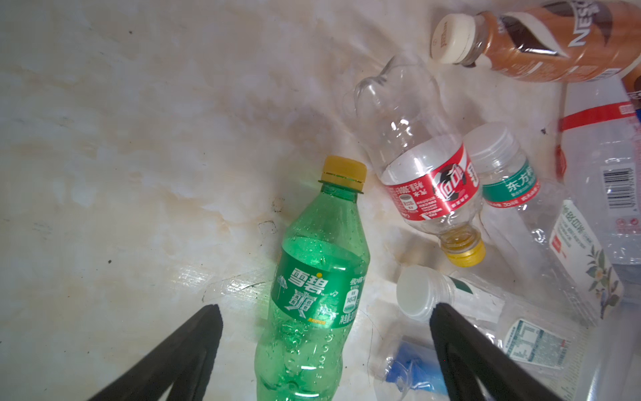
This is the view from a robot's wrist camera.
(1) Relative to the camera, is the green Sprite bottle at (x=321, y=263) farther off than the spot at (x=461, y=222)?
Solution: No
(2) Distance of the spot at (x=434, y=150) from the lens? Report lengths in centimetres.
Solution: 14.4
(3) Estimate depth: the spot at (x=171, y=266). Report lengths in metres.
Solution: 0.161
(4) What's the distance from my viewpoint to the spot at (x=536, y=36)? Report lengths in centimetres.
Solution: 17.0
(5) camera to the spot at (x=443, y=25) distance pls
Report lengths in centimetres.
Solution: 17.9
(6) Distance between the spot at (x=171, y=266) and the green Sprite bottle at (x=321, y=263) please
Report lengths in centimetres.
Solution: 11.4
